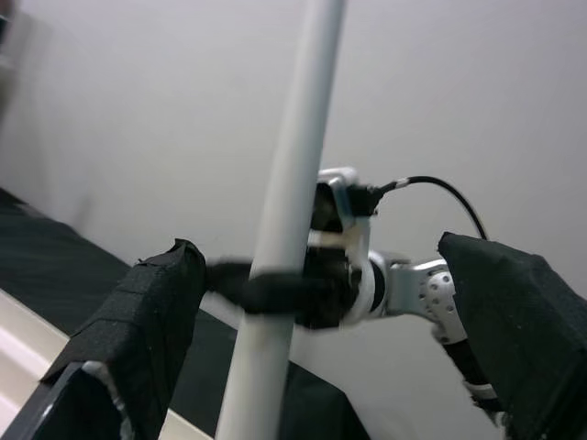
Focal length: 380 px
In this image, the depth of the spot at (x=185, y=280) is roughly 3.4 inches.
In this image, the depth of the spot at (x=49, y=184) is roughly 34.0 inches.
In this image, the depth of the spot at (x=355, y=395) is roughly 26.0 inches.
In this image, the depth of the spot at (x=133, y=382) is roughly 2.5 inches.
In this image, the depth of the spot at (x=271, y=364) is roughly 7.3 inches.
In this image, the depth of the spot at (x=437, y=306) is roughly 12.8 inches.
The vector from the spot at (x=271, y=364) to the spot at (x=133, y=382) has a length of 5.1 inches.
From the lens, the spot at (x=500, y=336) is about 3.1 inches away.
